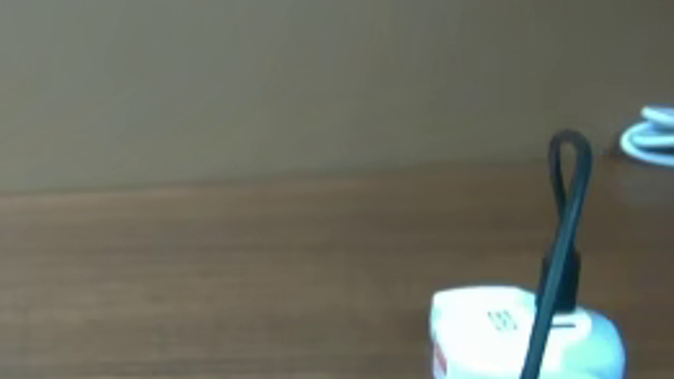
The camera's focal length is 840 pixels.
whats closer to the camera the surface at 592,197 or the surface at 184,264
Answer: That would be the surface at 184,264.
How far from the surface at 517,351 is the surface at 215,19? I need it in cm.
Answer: It's about 32 cm.
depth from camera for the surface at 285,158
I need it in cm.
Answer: The camera is 62 cm from the surface at 285,158.
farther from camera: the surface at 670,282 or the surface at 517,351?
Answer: My answer is the surface at 670,282.
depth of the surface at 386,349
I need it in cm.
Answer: It's 44 cm away.
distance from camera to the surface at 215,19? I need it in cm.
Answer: Roughly 57 cm from the viewpoint.
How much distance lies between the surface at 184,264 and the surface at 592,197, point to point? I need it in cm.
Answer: I get 28 cm.
